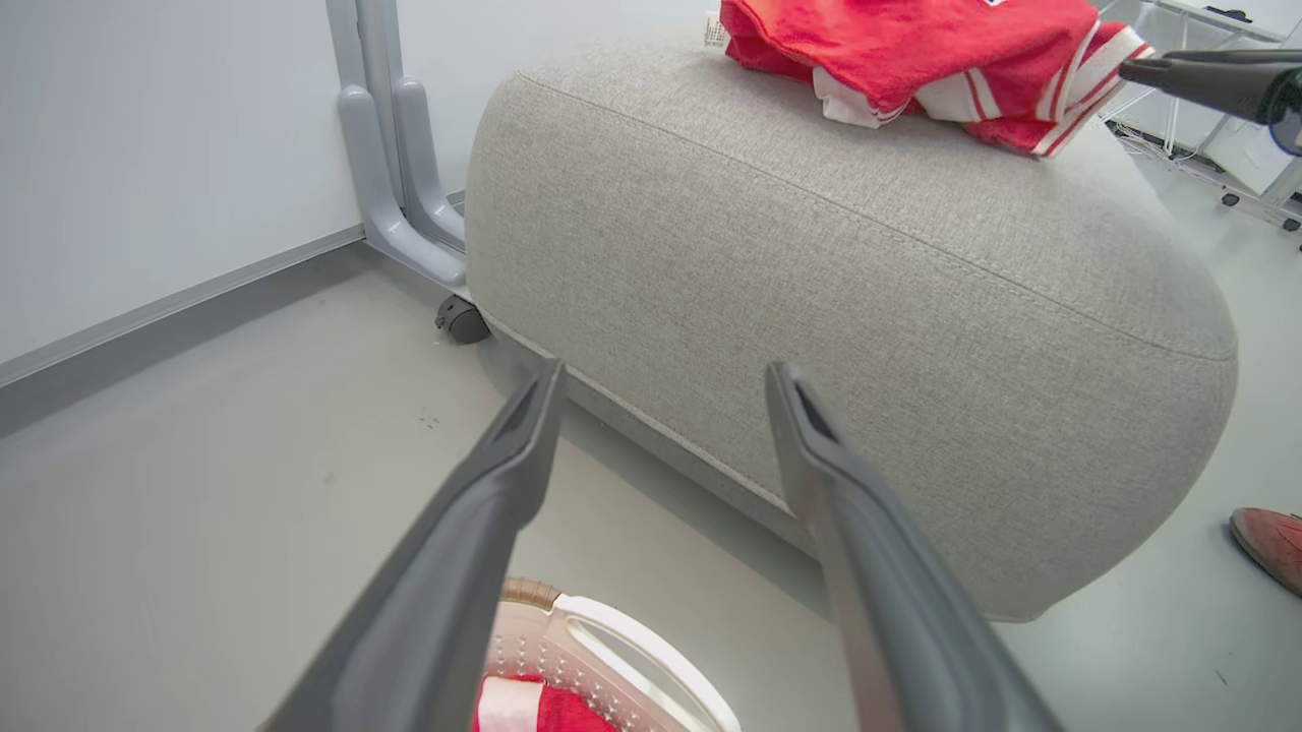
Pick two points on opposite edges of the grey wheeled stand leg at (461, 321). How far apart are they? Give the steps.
Real size ≈ 5.7 cm
Endpoints: (442, 302), (479, 340)
Size in the image = √((479 - 442)² + (340 - 302)²) = 53 px
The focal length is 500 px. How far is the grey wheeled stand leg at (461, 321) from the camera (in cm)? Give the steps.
Depth = focal length · real size / size in the image = 500 · 5.7 / 53 = 53.8 cm
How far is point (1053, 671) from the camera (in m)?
0.38
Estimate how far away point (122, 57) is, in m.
0.34
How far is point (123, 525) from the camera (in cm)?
35.6
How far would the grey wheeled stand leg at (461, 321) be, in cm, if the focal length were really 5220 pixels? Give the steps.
Depth = focal length · real size / size in the image = 5220 · 5.7 / 53 = 561.4 cm
